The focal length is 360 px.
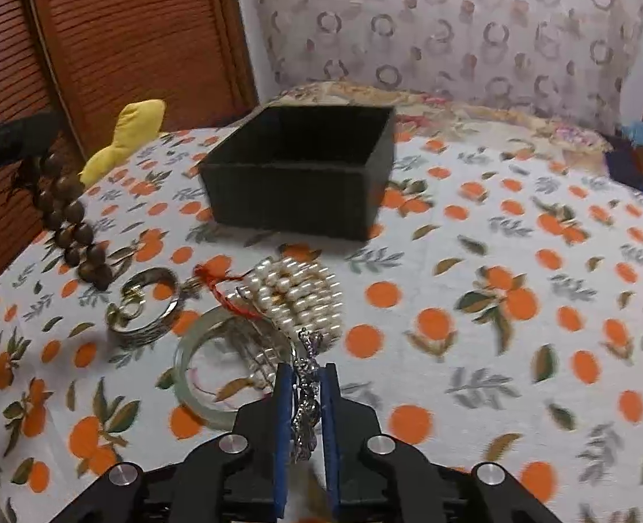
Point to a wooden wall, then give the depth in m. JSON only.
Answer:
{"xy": [124, 15], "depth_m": 0.727}

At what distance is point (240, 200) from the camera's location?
0.257m

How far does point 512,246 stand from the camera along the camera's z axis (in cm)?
23.2

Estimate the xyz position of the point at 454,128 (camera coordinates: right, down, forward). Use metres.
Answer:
(0.448, -0.451, 1.078)

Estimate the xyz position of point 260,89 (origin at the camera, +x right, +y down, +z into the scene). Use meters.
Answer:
(-0.399, -1.172, 2.183)

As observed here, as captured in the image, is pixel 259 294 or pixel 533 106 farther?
pixel 533 106

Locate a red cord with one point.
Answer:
(237, 308)

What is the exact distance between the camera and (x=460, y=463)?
0.133m

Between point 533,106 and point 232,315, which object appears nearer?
point 232,315

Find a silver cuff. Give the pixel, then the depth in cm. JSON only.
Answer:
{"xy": [144, 309], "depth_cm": 22.6}

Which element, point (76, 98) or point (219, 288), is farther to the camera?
point (76, 98)

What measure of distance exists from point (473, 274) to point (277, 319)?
12.9 centimetres

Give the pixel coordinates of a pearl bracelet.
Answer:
(303,294)

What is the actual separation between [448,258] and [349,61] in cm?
212.1

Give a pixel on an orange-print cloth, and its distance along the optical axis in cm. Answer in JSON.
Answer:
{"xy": [539, 303], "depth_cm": 19.2}

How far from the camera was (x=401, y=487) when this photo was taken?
0.204 feet

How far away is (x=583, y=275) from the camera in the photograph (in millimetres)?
203

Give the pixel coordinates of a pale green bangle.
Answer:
(208, 366)

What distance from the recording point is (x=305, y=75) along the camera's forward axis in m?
2.114

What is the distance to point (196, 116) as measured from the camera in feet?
3.725

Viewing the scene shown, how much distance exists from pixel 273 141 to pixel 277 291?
209 millimetres

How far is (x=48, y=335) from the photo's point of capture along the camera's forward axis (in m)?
0.215

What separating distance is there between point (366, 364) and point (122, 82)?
104.1 cm
